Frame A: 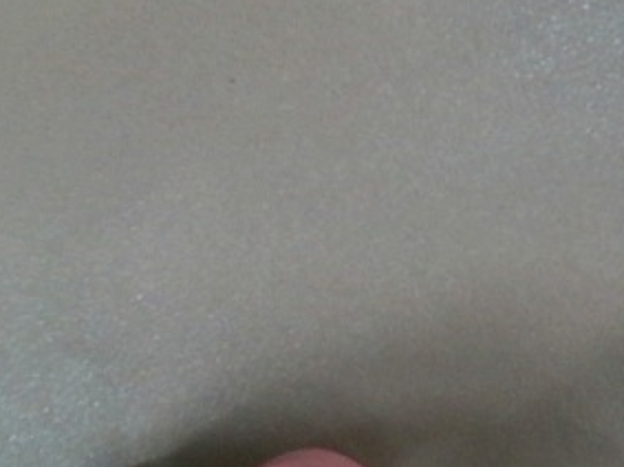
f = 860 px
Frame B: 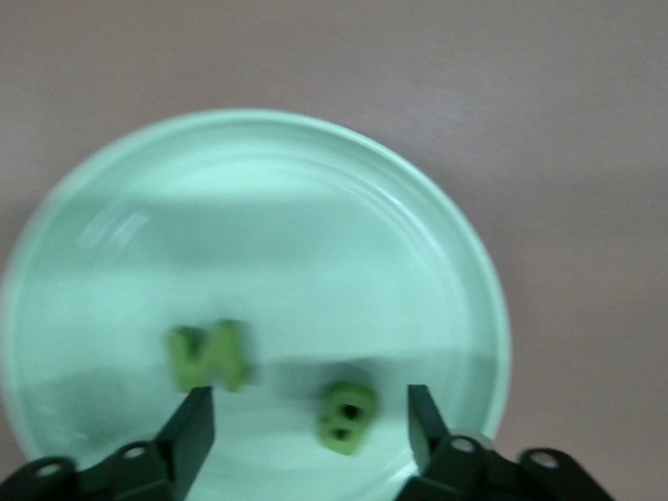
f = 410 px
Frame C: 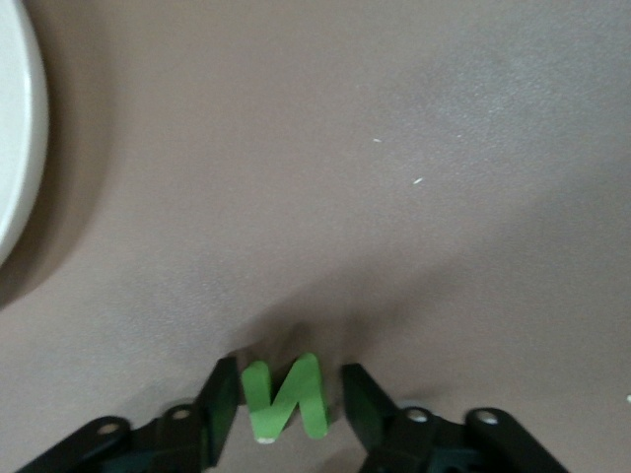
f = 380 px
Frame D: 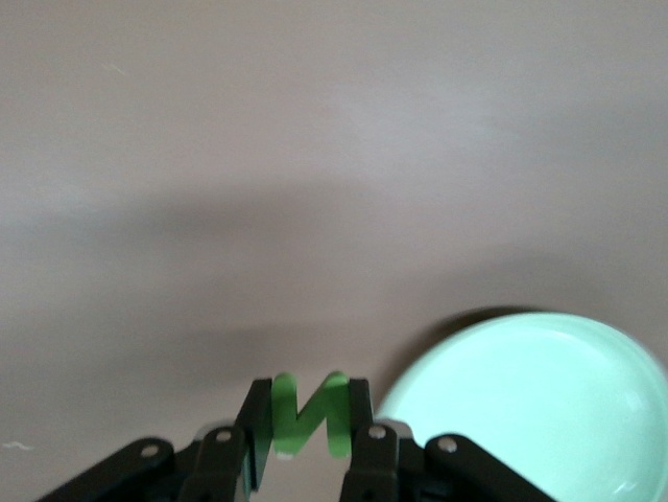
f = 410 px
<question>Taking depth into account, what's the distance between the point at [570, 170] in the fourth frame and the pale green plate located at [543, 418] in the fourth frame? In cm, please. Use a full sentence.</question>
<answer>From the point at [570, 170] in the fourth frame to the pale green plate located at [543, 418] in the fourth frame it is 17 cm.</answer>
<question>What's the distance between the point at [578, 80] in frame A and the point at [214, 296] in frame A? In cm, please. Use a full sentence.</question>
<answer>As the crow flies, the point at [578, 80] in frame A to the point at [214, 296] in frame A is 7 cm.</answer>
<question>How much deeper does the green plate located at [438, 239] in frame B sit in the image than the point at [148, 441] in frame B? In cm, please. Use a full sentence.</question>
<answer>With the point at [148, 441] in frame B set to zero depth, the green plate located at [438, 239] in frame B sits at 5 cm.</answer>
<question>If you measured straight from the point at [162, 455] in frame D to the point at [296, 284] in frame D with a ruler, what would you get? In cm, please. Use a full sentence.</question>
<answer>The point at [162, 455] in frame D and the point at [296, 284] in frame D sit about 15 cm from each other.</answer>
